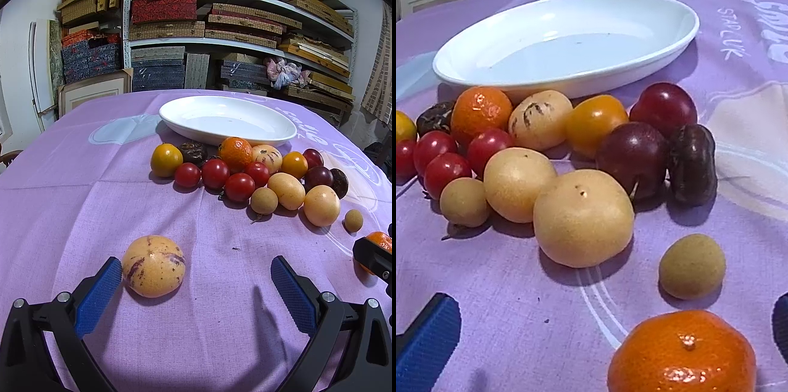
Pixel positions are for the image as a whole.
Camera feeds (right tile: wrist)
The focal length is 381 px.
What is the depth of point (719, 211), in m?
0.192
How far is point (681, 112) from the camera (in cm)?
21.5
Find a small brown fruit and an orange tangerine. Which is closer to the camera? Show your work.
Small brown fruit: pixel (691, 266), depth ≈ 14.9 cm
Orange tangerine: pixel (681, 378), depth ≈ 9.5 cm
Compare the depths: 9.5 < 14.9
Answer: orange tangerine
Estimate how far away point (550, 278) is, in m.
0.175
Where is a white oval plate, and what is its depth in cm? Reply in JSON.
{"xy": [671, 47], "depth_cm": 26.8}
